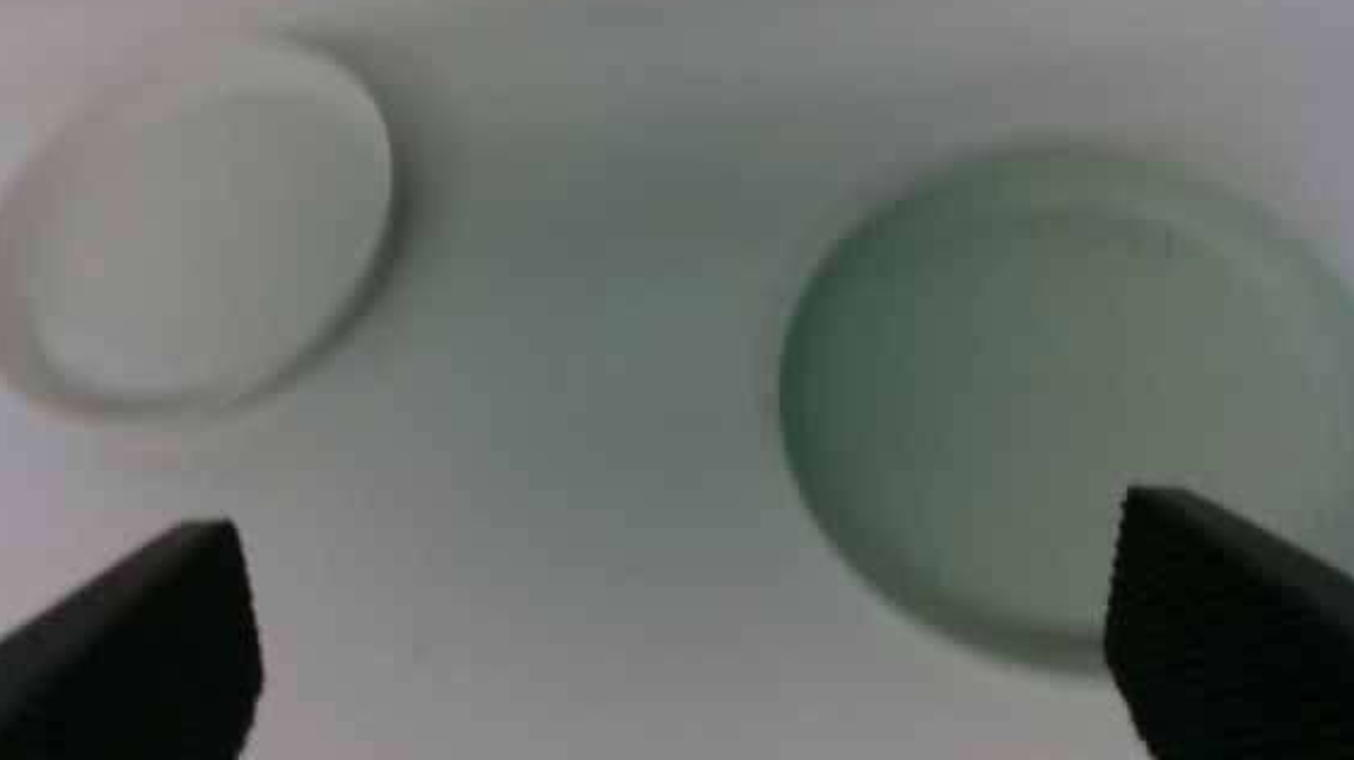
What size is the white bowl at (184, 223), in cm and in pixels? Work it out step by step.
Real size ≈ 18.9 cm
Opposite edges: (30, 397), (353, 75)
Apparent size = √((353 - 30)² + (397 - 75)²) = 456 px
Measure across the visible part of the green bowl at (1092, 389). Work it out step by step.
Real size ≈ 19.4 cm
Opposite edges: (807, 505), (1349, 292)
Apparent size = √((1349 - 807)² + (505 - 292)²) = 582 px
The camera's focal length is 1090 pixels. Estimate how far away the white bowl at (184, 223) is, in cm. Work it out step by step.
Distance = focal length × real size / apparent size = 1090 × 18.9 / 456 = 45.2 cm
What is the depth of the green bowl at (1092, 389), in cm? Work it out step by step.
Distance = focal length × real size / apparent size = 1090 × 19.4 / 582 = 36.3 cm
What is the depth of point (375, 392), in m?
0.42
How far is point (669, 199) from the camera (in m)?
0.44
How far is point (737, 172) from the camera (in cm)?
43.5
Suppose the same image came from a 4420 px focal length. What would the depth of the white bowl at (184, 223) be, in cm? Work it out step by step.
Distance = focal length × real size / apparent size = 4420 × 18.9 / 456 = 183.2 cm
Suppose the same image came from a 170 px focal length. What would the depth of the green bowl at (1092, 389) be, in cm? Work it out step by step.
Distance = focal length × real size / apparent size = 170 × 19.4 / 582 = 5.7 cm
